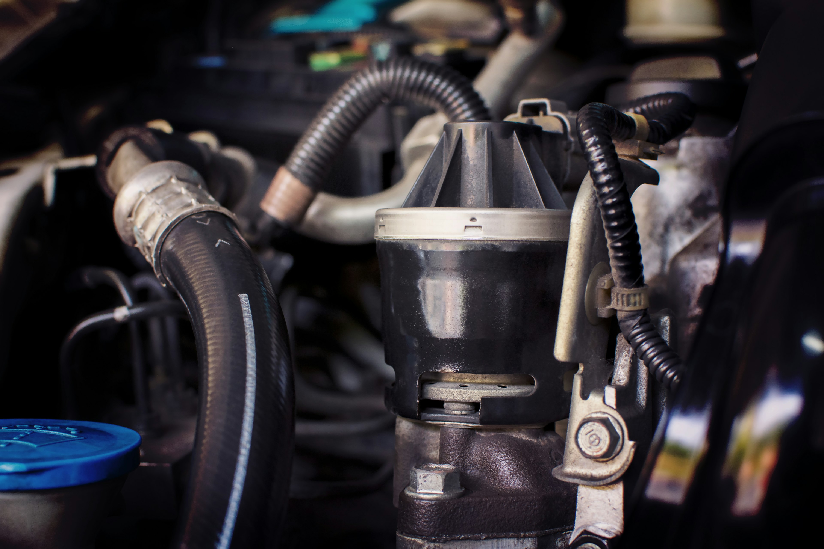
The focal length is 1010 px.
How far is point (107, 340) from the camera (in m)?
0.506
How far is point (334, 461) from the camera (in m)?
0.509
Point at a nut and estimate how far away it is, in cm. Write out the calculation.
Location: (435, 482)
Edge pixels: (409, 482), (460, 481)
Size in the image = sqrt((460 - 409)^2 + (482 - 481)^2) = 51 px
True size: about 1.6 cm
Depth = focal length * true size / size in the image = 1010 * 1.6 / 51 = 31.7 cm
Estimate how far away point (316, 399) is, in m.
0.525
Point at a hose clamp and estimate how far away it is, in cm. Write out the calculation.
Location: (161, 207)
Edge pixels: (121, 239), (197, 172)
Size in the image = sqrt((197 - 121)^2 + (239 - 172)^2) = 101 px
True size: about 3.8 cm
Depth = focal length * true size / size in the image = 1010 * 3.8 / 101 = 38.0 cm
